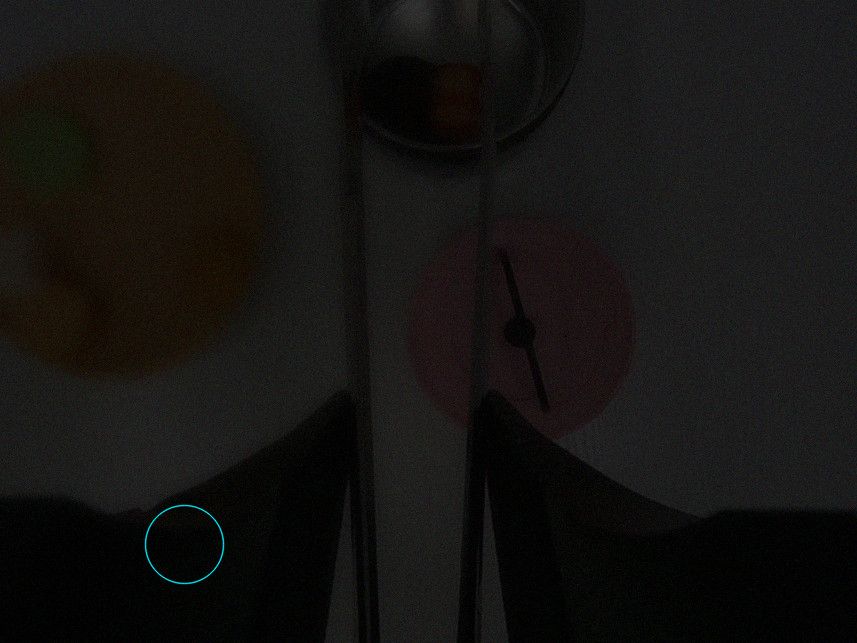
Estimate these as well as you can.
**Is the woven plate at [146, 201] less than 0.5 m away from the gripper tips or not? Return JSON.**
{"answer": true}

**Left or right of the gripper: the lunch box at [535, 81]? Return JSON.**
{"answer": "right"}

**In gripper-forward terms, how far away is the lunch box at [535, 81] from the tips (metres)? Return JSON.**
{"answer_m": 0.20}

